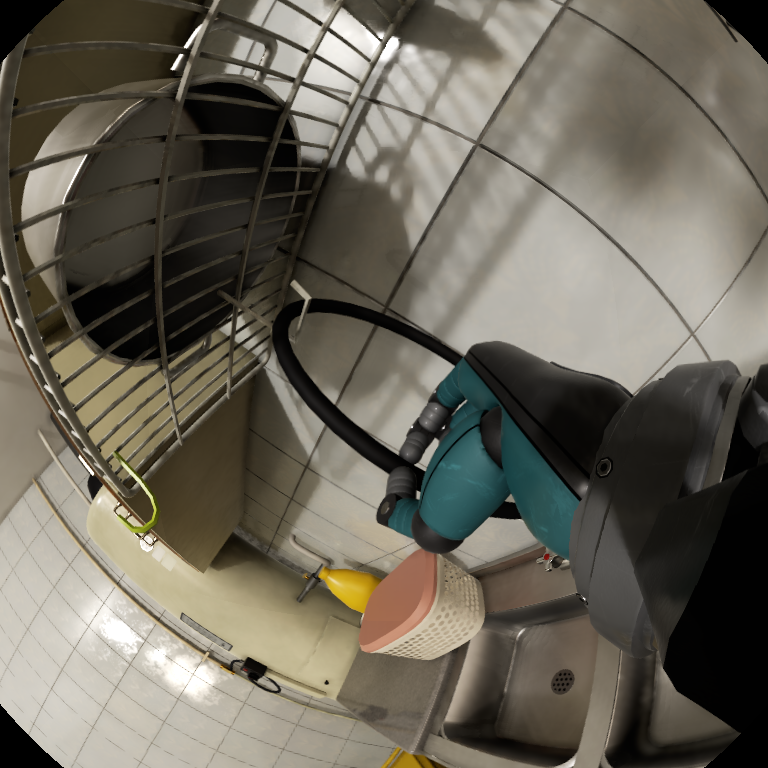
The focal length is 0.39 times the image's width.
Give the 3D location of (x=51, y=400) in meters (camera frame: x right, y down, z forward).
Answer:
(-0.244, 0.012, 0.123)

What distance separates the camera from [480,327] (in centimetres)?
30.1

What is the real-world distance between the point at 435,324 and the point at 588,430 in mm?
275

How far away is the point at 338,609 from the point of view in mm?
1005

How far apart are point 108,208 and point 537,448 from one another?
1.195ft

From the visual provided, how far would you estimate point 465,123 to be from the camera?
0.189 m

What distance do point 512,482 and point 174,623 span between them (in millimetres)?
1862

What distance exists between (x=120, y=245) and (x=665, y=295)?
1.848 ft

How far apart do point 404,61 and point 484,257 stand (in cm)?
21.6

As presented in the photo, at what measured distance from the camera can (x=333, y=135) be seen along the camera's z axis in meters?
0.214

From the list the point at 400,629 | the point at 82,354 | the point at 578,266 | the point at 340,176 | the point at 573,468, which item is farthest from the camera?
the point at 400,629

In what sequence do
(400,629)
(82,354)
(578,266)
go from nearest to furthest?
1. (578,266)
2. (82,354)
3. (400,629)

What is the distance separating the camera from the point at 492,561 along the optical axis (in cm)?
57.6

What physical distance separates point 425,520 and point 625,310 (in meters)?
0.289

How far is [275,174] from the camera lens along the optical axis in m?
0.225

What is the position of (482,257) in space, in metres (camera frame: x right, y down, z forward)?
(0.094, -0.120, 0.259)

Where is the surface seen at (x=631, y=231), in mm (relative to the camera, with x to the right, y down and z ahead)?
(228, -140, 186)

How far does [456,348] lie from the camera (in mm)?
325

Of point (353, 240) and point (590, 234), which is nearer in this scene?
point (590, 234)

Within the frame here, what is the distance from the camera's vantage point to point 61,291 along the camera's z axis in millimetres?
84

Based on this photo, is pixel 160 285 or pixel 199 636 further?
pixel 199 636

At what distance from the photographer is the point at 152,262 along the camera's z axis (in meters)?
0.261

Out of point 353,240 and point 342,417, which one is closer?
point 342,417
